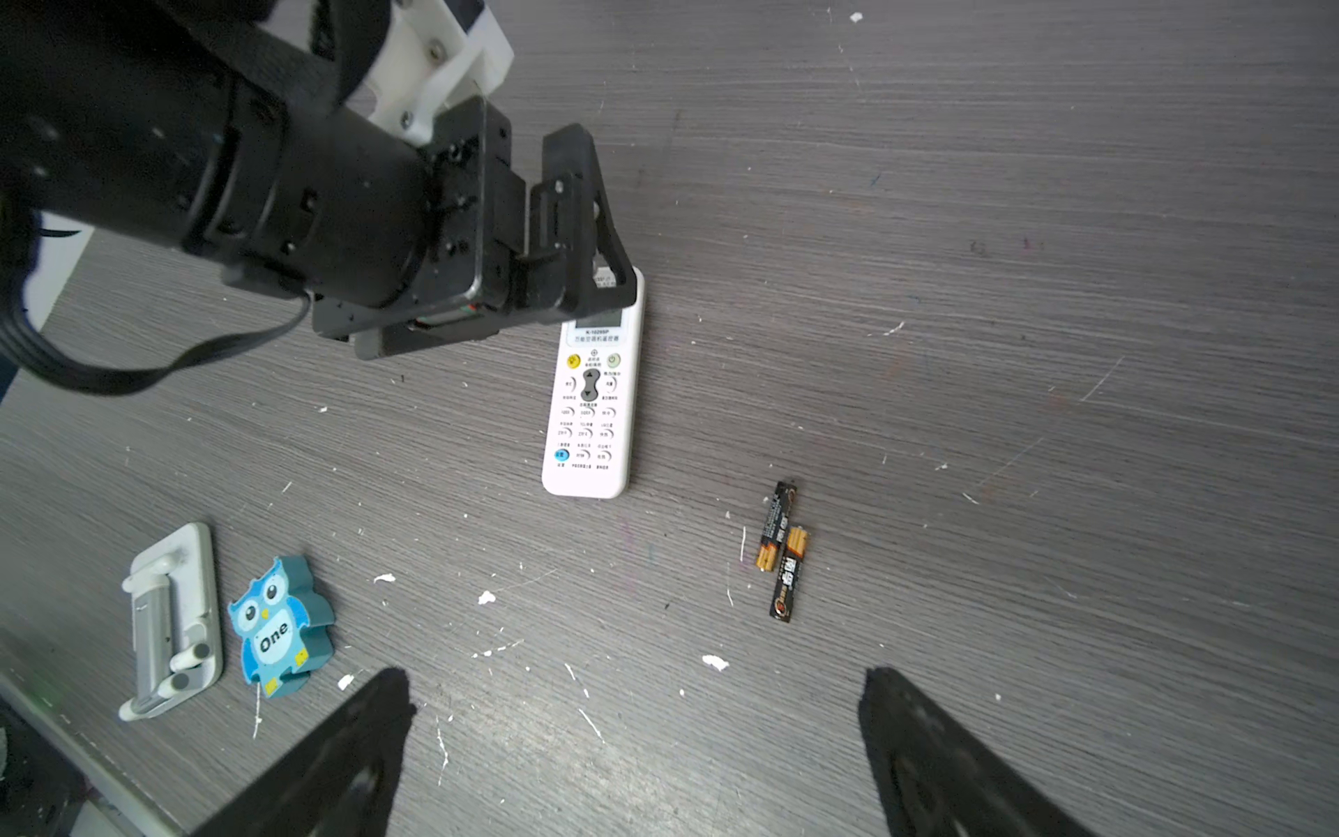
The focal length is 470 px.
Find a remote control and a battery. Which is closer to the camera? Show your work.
Remote control: pixel (588, 451), depth ~ 26.1 cm
Battery: pixel (792, 559), depth ~ 23.1 cm
Comparison: 23.1 < 26.1
Answer: battery
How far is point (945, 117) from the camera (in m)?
0.28
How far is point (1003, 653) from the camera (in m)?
0.21
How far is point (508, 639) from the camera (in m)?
0.27
